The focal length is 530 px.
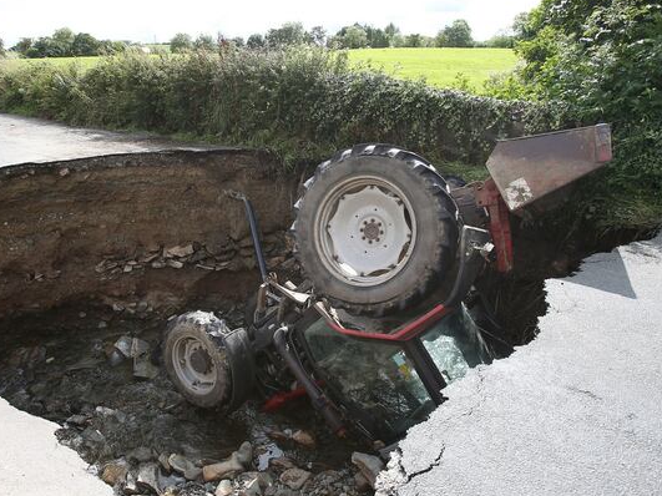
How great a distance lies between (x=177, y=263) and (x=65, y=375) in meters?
2.27

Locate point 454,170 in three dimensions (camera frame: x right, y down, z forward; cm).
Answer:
(167, -107, 744)

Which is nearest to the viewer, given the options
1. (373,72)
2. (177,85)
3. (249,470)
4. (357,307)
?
(357,307)

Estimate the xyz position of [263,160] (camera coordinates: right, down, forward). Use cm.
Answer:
(-109, -142, 848)

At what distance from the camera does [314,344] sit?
4683 mm

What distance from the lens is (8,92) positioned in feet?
42.2

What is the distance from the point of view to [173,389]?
22.0ft

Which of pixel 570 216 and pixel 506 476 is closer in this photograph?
pixel 506 476

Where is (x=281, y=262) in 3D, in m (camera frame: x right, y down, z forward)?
(-0.83, 0.23, 8.64)

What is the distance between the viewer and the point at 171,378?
19.8ft

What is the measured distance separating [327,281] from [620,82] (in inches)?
187

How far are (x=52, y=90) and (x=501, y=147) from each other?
10.8m

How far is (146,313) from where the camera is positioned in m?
8.02

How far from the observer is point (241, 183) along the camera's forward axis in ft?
27.7

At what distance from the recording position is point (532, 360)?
146 inches

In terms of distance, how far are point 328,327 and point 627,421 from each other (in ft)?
7.43

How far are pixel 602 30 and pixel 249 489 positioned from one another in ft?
24.9

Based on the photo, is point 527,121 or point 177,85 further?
point 177,85

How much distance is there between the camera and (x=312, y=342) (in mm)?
4693

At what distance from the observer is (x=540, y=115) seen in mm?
6918

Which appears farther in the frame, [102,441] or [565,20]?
[565,20]

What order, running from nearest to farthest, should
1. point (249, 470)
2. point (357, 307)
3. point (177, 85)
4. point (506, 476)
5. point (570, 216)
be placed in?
point (506, 476) < point (357, 307) < point (249, 470) < point (570, 216) < point (177, 85)

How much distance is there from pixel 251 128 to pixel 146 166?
6.54 feet
